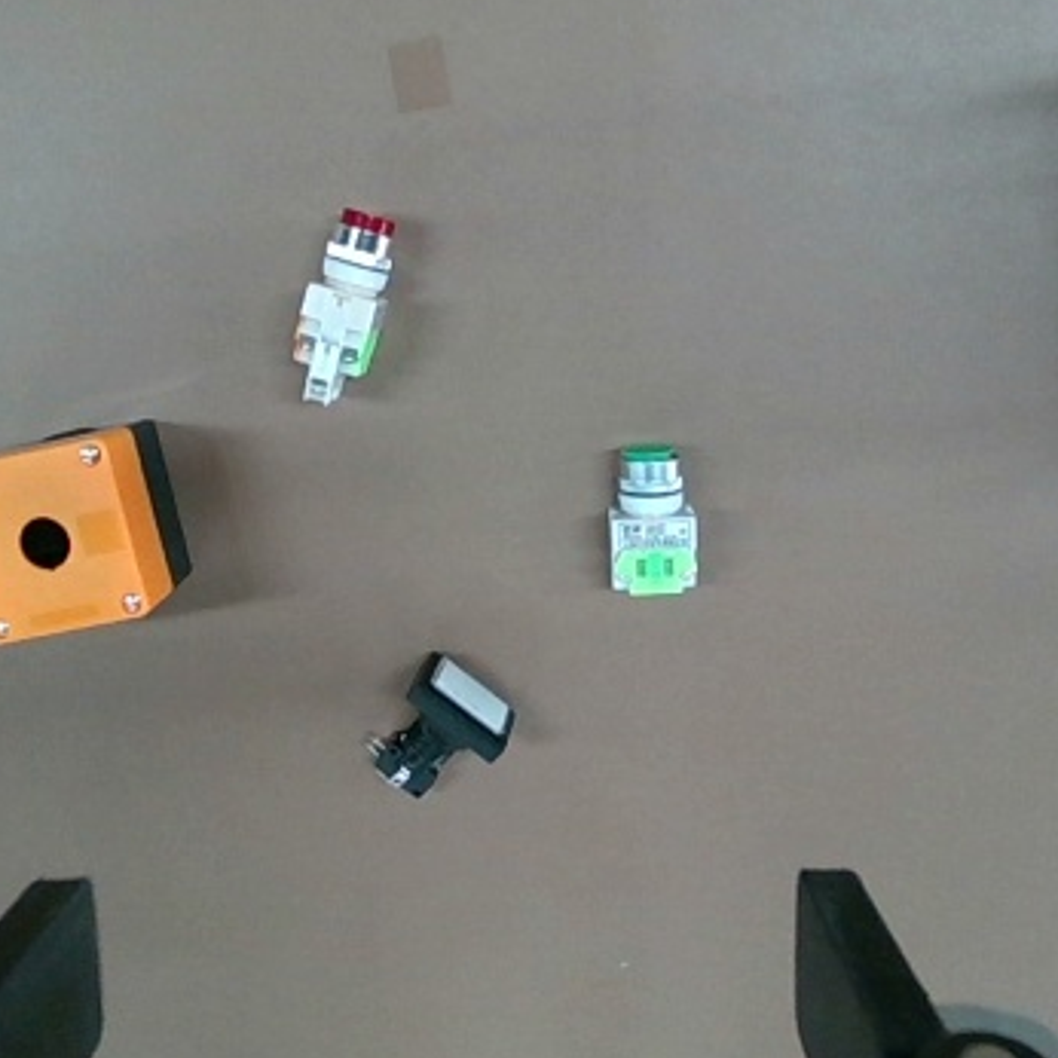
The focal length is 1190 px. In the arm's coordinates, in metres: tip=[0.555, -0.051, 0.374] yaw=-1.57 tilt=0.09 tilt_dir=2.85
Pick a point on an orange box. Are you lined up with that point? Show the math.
Orange box: pixel (68, 518)
Spot straight below the gripper: (529, 441)
Gap right in the image ≈ -0.187 m
Gap up in the image ≈ -0.018 m
Image right, in the arm's axes = (cos(yaw), sin(yaw)) = (cos(-1.57), sin(-1.57)) = (0.001, -1.000)
Image up, in the arm's axes = (-sin(yaw), cos(yaw)) = (1.000, 0.001)
Move = gap right × image right + gap up × image up = -0.187 × (0.001, -1.000) + (-0.018) × (1.000, 0.001) = (-0.018, 0.187) m
Target = tip + move = (0.555, -0.051) + (-0.018, 0.187) = (0.537, 0.136) m
Distance to move = √((-0.018)² + 0.187²) = 0.188 m
Lined up (within 0.02 m)? 0.188 ≥ 0.02, so no
